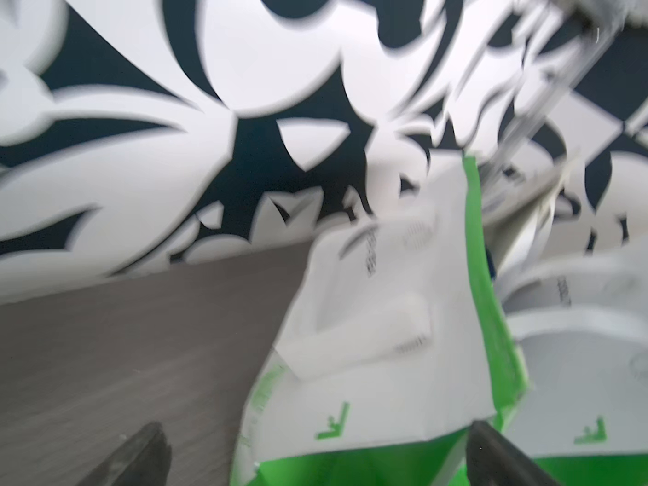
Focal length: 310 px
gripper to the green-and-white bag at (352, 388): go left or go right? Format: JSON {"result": "right"}
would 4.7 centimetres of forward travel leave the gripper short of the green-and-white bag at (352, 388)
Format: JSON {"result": true}
